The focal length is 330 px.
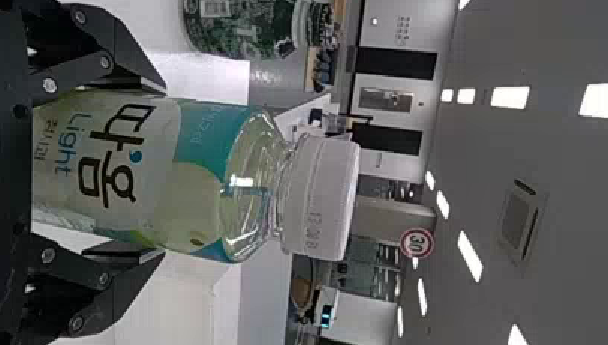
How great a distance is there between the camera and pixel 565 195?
9.627ft

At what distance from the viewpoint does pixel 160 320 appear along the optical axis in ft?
0.830

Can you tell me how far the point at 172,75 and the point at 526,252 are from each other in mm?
4125

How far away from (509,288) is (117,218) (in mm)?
4502

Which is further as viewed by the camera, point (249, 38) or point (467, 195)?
point (467, 195)

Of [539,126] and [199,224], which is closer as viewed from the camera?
[199,224]

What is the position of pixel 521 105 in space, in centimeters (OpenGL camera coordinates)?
(266.9, 81.8, -392.8)

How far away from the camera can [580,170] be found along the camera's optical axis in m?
2.772

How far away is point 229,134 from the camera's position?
3.78 inches

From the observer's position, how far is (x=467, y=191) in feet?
17.603

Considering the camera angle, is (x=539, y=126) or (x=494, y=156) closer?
(x=539, y=126)

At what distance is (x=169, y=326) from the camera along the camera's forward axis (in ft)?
0.832

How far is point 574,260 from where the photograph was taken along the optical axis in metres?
2.712

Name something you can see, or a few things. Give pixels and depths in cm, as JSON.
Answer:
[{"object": "cap", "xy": [321, 197], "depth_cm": 9.8}]

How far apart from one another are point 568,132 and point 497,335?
7.962 feet

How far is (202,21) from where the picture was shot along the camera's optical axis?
28.7 cm

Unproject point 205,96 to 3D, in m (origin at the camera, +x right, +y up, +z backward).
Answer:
(-0.108, 0.083, -0.356)
